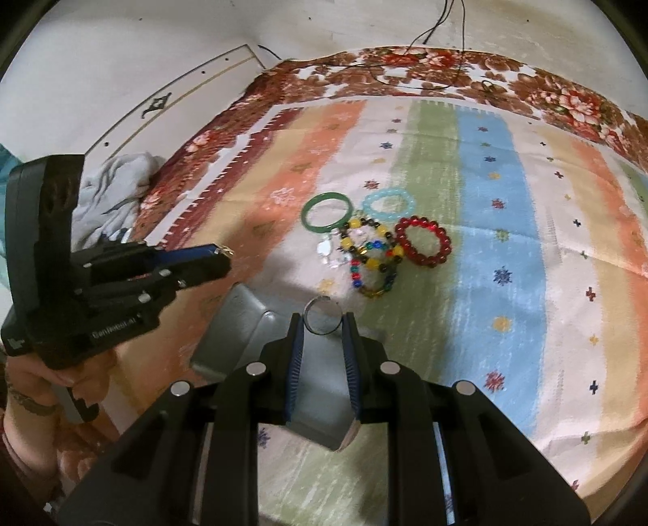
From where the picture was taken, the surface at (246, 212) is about 387 millimetres away.
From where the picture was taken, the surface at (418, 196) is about 321 millimetres away.
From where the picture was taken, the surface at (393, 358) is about 213 millimetres away.
